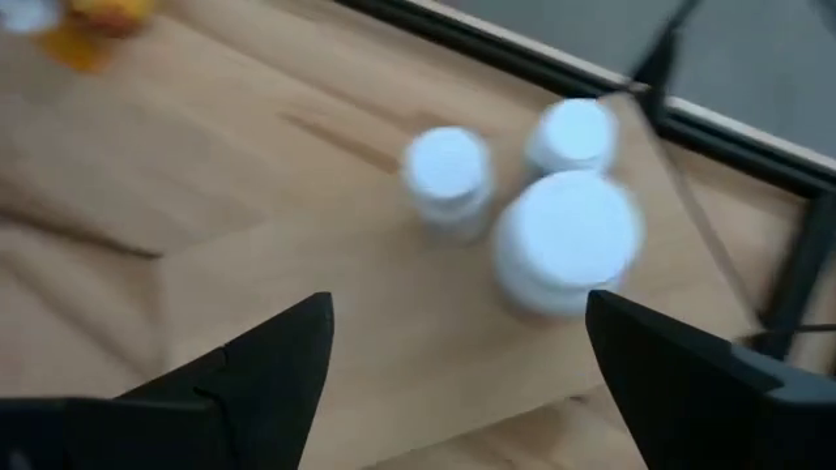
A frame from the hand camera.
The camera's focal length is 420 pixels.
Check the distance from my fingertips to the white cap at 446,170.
Around 5.1 inches
